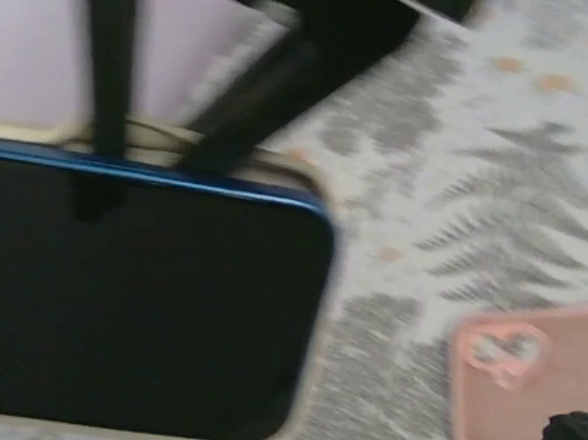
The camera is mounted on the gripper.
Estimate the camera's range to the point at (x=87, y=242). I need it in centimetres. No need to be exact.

13 cm

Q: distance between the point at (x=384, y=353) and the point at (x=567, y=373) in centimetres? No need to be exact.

9 cm

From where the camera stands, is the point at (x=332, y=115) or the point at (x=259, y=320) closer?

the point at (x=259, y=320)

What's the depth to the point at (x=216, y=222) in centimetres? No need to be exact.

14 cm

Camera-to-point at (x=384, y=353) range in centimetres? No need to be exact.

36 cm

